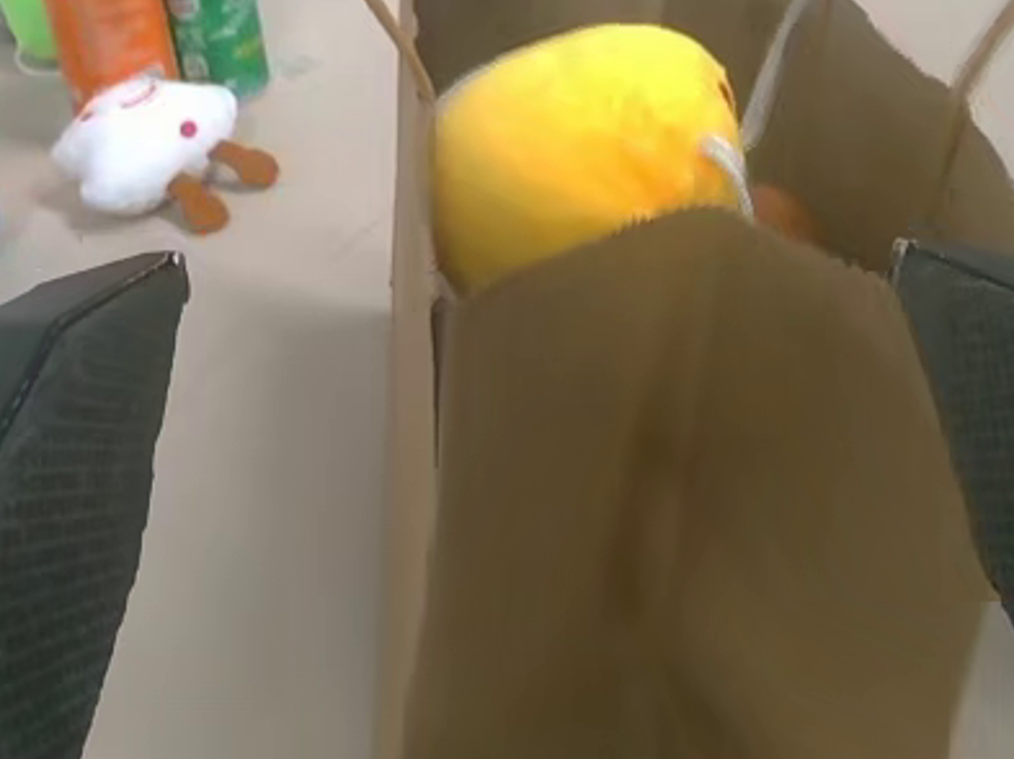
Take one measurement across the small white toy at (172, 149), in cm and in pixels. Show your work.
True span ≈ 8.0 cm
Edge pixels: (104, 211), (233, 95)
Span in the image = √((233 - 104)² + (211 - 95)²) = 173 px
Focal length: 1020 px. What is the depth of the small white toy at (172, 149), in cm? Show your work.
Distance from the camera = focal length · true span / span in the image = 1020 · 8.0 / 173 = 47.2 cm
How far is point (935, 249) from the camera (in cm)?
9.7
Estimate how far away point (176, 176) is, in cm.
43.7
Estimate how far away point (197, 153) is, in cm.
44.4
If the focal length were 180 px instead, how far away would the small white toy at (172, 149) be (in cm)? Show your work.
Distance from the camera = focal length · true span / span in the image = 180 · 8.0 / 173 = 8.3 cm
